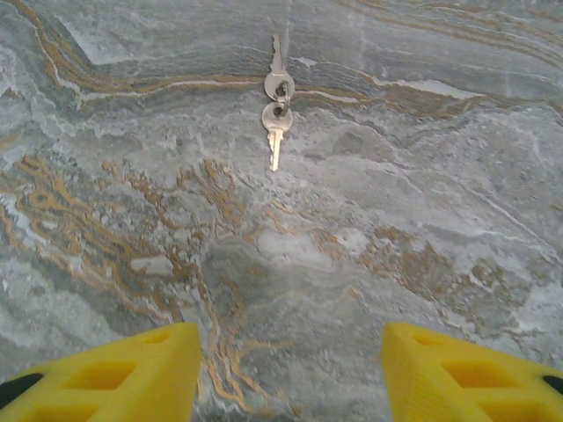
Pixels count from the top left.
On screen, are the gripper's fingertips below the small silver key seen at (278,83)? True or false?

True.

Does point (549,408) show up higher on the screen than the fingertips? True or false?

False.

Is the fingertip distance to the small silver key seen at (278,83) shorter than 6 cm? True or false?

False.

